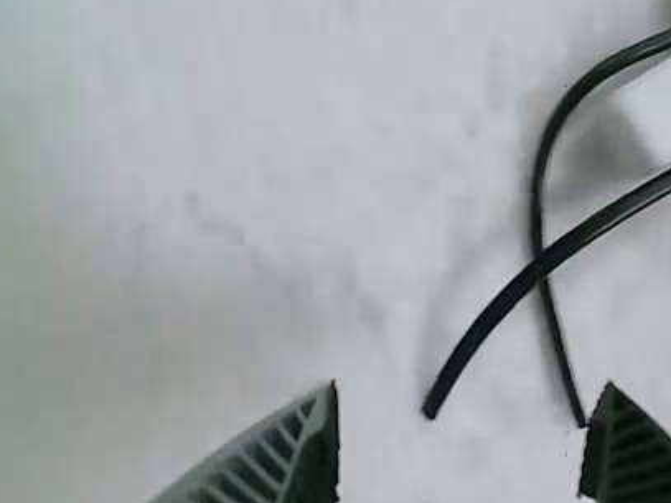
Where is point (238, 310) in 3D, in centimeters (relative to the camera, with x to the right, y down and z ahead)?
(-2.6, 1.6, 20.2)

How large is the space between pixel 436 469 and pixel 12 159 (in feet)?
0.47

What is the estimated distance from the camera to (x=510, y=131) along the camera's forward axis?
18.5cm

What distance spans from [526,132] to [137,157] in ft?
0.34

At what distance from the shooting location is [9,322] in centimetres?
21.6

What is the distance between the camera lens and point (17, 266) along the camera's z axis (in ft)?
0.70

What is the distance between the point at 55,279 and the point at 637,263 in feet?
0.51

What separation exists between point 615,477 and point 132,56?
15.9 centimetres

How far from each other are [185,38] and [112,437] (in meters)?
0.11

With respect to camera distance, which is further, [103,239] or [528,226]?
[103,239]

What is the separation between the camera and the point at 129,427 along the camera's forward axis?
0.21 meters

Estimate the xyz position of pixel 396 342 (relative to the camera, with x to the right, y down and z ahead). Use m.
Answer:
(0.016, 0.024, 0.194)

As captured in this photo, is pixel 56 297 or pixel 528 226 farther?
pixel 56 297

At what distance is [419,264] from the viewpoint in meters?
0.19

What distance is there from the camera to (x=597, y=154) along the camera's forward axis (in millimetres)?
180

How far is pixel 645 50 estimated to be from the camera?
17.2cm

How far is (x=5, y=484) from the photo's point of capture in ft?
0.72

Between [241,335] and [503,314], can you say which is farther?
[241,335]

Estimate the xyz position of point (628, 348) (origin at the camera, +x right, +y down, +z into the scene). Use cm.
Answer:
(7.2, 2.4, 18.3)

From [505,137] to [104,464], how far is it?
0.462 feet

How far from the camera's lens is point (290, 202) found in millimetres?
197
